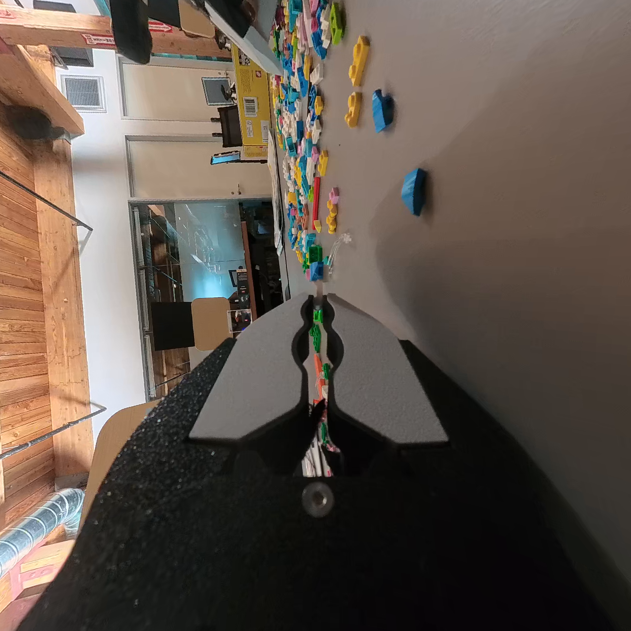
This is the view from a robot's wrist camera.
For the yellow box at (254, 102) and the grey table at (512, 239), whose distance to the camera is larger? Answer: the yellow box
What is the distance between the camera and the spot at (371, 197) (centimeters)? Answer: ~13.4 centimeters
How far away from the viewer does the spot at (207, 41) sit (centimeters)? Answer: ~274.2 centimeters
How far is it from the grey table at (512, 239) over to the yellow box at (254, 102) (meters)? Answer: ~0.632 meters
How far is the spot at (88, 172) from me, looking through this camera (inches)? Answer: ~144.3 inches
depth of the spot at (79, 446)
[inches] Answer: ~129.6 inches
